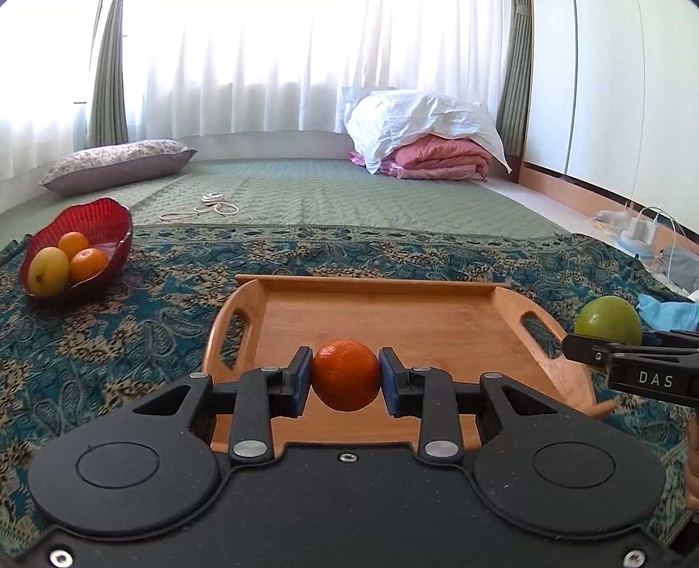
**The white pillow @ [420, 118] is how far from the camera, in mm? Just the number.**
1282

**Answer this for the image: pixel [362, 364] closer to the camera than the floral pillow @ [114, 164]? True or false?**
true

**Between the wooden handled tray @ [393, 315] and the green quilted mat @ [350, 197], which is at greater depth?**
green quilted mat

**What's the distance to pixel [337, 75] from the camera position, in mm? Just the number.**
1424

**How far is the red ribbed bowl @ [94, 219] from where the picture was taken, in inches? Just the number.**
16.9

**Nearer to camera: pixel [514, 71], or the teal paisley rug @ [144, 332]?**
teal paisley rug @ [144, 332]

